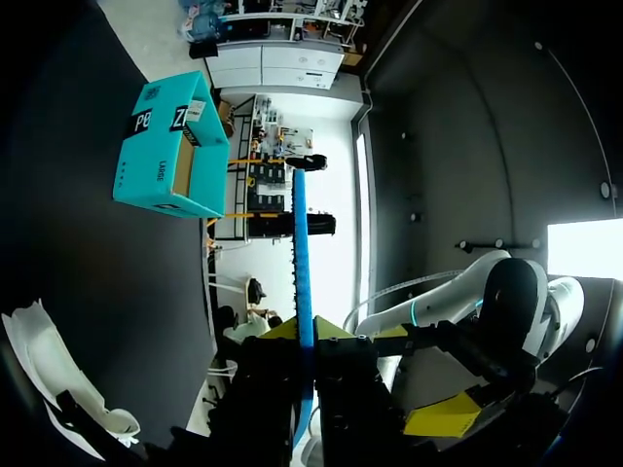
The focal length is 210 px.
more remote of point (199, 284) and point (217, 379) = point (217, 379)
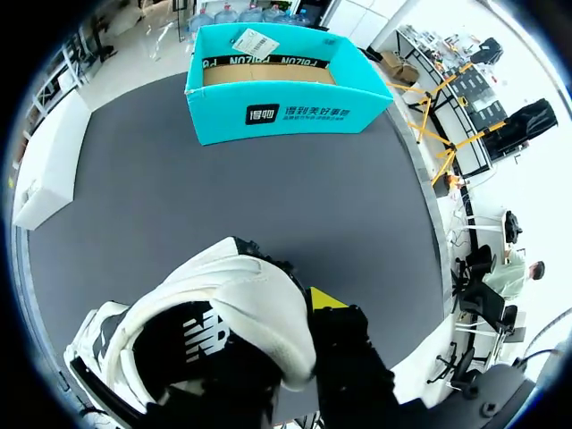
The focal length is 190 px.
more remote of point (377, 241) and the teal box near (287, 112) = point (377, 241)
